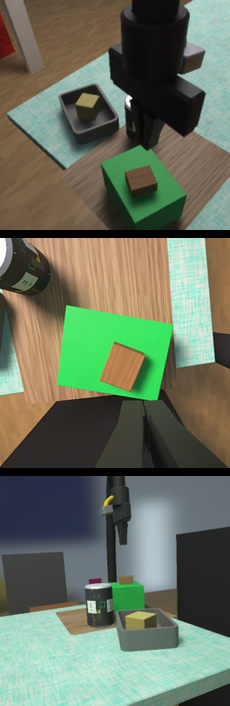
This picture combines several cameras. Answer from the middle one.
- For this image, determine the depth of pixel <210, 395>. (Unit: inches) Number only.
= 47.1
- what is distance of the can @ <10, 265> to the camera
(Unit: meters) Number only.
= 0.206
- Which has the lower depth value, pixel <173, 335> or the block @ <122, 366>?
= block @ <122, 366>
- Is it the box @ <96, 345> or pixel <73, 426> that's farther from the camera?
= pixel <73, 426>
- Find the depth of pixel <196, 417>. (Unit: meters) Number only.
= 1.229
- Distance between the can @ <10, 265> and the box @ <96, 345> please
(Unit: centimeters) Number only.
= 12.4
